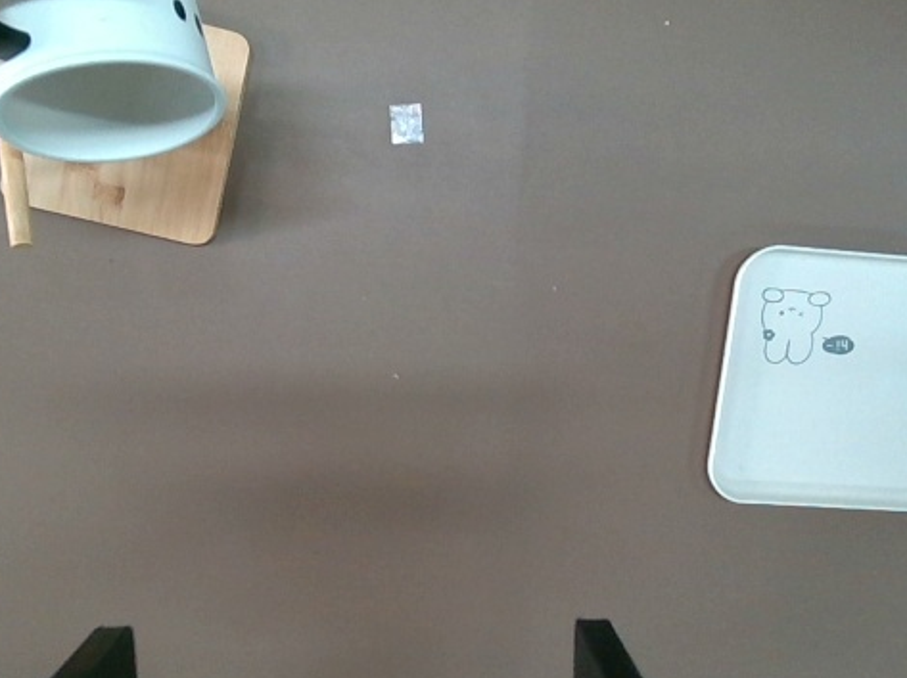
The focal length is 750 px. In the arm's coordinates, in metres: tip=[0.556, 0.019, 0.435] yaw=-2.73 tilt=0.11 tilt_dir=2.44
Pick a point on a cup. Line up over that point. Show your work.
Cup: at (87, 29)
Going straight down, the gripper lands at: (367, 334)
Gap right in the picture: about -0.099 m
Gap up in the picture: about 0.164 m
Picture right, in the arm's axes = (cos(yaw), sin(yaw)) = (cos(-2.73), sin(-2.73)) = (-0.916, -0.400)
Picture up, in the arm's axes = (-sin(yaw), cos(yaw)) = (0.400, -0.916)
Move = gap right * picture right + gap up * picture up = -0.099 * (-0.916, -0.400) + 0.164 * (0.400, -0.916) = (0.156, -0.111) m
Goal = tip + move = (0.556, 0.019) + (0.156, -0.111) = (0.712, -0.092) m
Distance to move = sqrt(0.156^2 + (-0.111)^2) = 0.191 m
Lined up before moving (within 0.02 m)? 0.191 >= 0.02, so no
